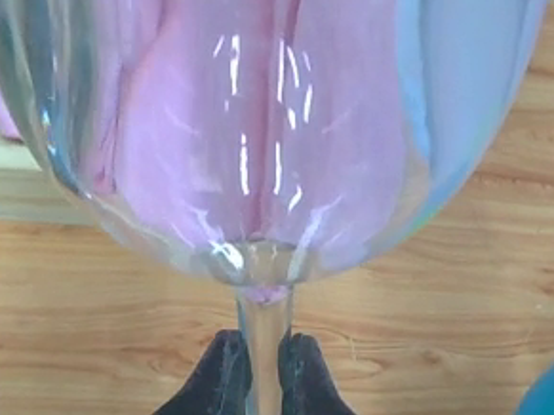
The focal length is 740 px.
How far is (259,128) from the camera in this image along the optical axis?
90 millimetres

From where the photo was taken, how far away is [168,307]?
42.2cm

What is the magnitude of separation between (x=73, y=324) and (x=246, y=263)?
1.088ft

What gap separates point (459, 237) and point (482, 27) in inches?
15.63

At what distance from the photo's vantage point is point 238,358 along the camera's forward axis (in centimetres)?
12.6

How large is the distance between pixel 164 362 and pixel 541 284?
24.0 cm

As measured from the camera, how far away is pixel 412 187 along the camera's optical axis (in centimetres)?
9.9

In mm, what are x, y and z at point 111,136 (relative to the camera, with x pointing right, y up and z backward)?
(-21, 9, -94)

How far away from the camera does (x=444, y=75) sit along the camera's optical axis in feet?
0.30

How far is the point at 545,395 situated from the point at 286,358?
0.17 metres

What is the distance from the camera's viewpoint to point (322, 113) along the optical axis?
0.09m

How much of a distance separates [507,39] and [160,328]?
34.4 centimetres

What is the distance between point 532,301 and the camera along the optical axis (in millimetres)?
455

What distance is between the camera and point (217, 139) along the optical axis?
0.09m

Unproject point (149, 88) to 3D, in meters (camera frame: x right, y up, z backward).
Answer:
(-0.015, 0.014, -0.090)

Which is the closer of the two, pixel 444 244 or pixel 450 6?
pixel 450 6

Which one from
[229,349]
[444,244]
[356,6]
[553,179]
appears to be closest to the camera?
[356,6]

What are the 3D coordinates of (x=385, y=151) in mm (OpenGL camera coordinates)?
(14, 7, -95)

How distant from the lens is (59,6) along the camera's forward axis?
0.09 m

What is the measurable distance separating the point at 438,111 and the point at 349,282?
35.7cm

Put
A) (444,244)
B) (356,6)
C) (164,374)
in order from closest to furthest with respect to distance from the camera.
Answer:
(356,6), (164,374), (444,244)

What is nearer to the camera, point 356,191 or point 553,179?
point 356,191

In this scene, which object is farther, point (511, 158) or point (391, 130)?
point (511, 158)
